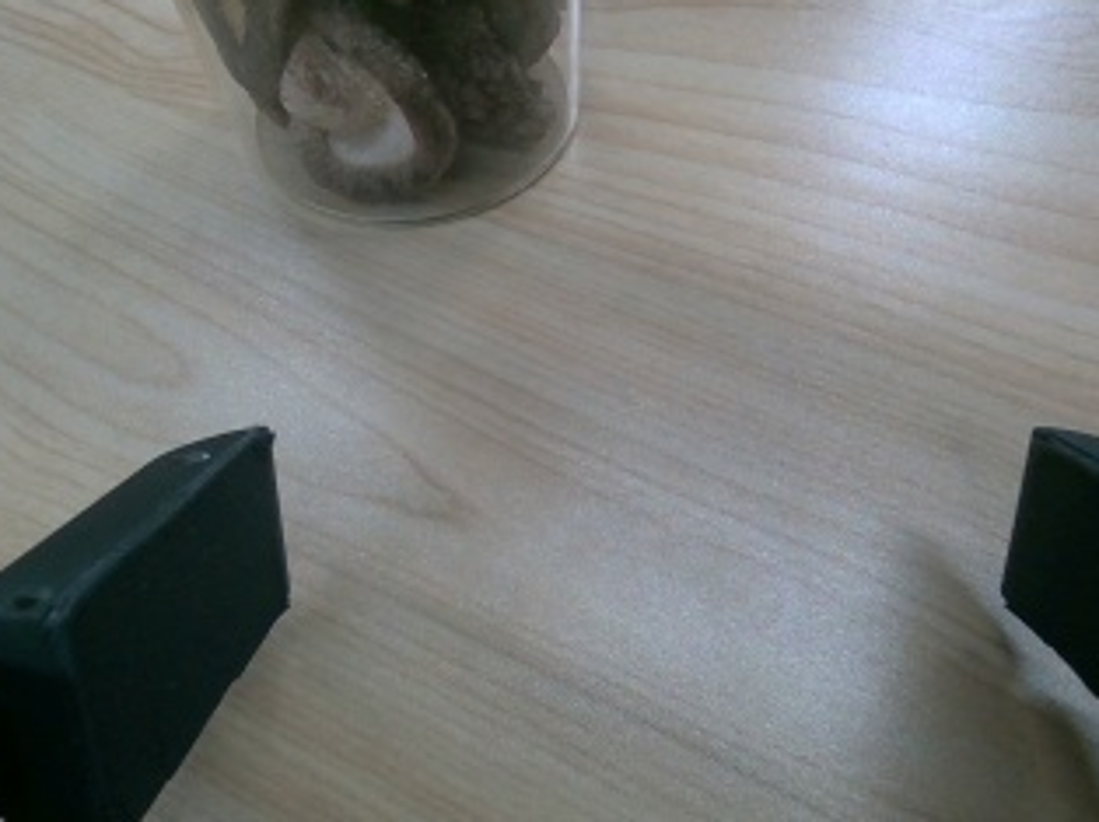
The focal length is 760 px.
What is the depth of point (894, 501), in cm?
10.7
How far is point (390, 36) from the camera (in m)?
0.11
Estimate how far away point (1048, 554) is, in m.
0.08
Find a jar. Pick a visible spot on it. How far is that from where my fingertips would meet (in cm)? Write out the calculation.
Where the fingertips would meet: pixel (639, 446), depth ~ 11.2 cm
Jar: pixel (397, 82), depth ~ 11.3 cm
Forward = object depth - fingertip depth = 11.3 - 11.2 = 0.1 cm
Right of the fingertips ~ -3.6 cm
Down from the fingertips ~ -5.4 cm
Total distance = sqrt(forward**2 + right**2 + down**2) = sqrt(0.1**2 + (-3.6)**2 + (-5.4)**2) = 6.5 cm
